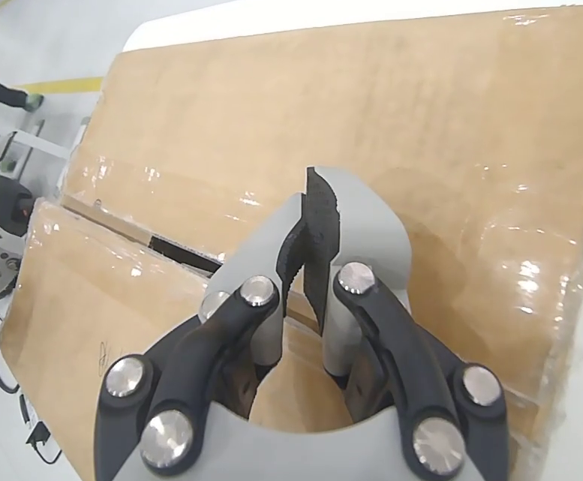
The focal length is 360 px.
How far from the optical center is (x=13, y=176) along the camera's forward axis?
238.3cm

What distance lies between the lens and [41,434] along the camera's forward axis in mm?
1552

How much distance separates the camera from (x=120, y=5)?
7.165ft

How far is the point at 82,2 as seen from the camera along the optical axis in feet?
8.461

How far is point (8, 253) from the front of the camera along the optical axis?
1.024 feet

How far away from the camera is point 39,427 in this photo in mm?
1527

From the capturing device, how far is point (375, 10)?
0.335 metres
